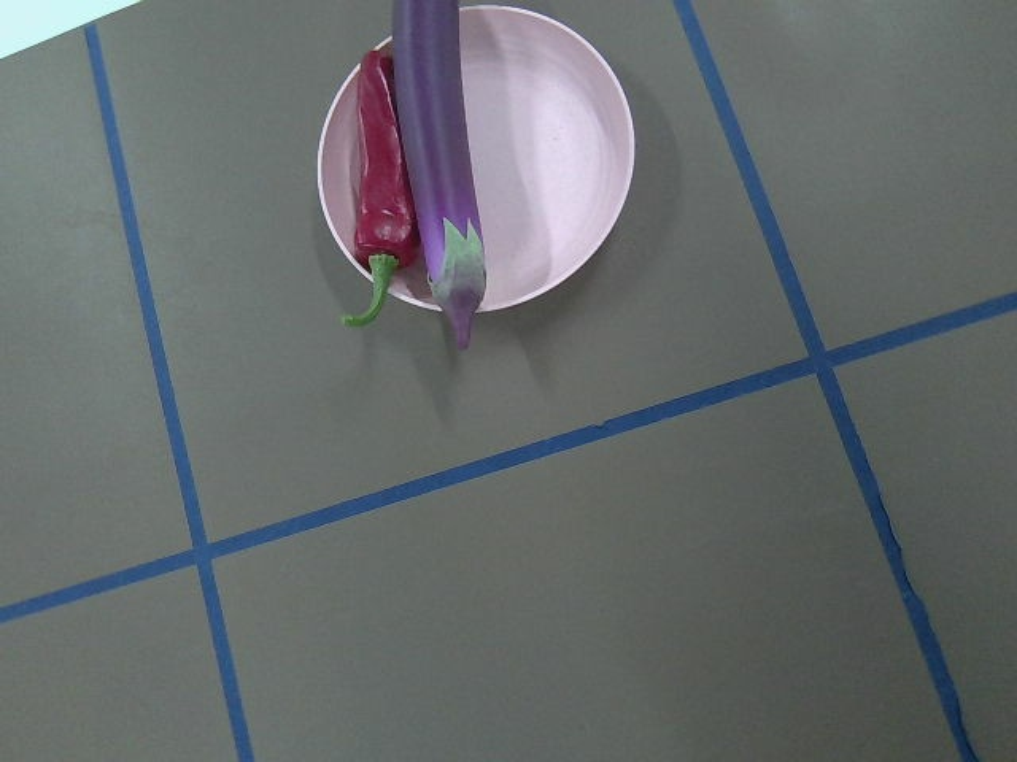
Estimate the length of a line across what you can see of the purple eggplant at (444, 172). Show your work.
Real span ≈ 3.6 cm
Endpoints: (408, 176), (470, 170)
Apparent span = √((470 - 408)² + (176 - 170)²) = 62 px
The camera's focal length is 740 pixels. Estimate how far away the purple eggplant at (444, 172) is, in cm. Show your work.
Distance = focal length · real span / apparent span = 740 · 3.6 / 62 = 43.0 cm
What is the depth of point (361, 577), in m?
0.460
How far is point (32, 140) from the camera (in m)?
0.540
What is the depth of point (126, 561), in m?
0.485
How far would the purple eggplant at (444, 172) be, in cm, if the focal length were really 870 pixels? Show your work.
Distance = focal length · real span / apparent span = 870 · 3.6 / 62 = 50.5 cm
